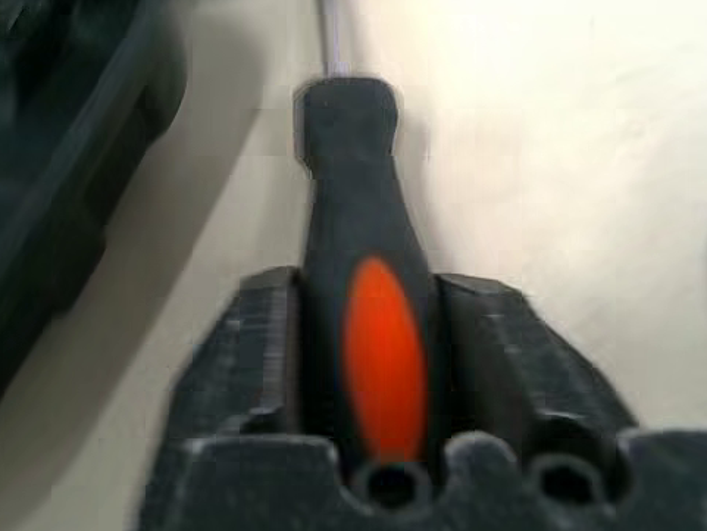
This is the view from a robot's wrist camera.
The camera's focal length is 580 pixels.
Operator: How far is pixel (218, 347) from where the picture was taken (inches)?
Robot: 2.9 in or so.
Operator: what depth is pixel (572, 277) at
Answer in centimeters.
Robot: The camera is 10.9 cm from pixel (572, 277).
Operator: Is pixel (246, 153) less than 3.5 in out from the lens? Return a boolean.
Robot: False
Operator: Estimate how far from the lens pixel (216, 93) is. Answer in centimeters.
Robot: It's roughly 12.6 cm from the lens.
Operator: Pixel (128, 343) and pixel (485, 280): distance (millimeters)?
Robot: Close to 63 mm.
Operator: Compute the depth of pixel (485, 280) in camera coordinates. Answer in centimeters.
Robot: 10.1 cm or so.
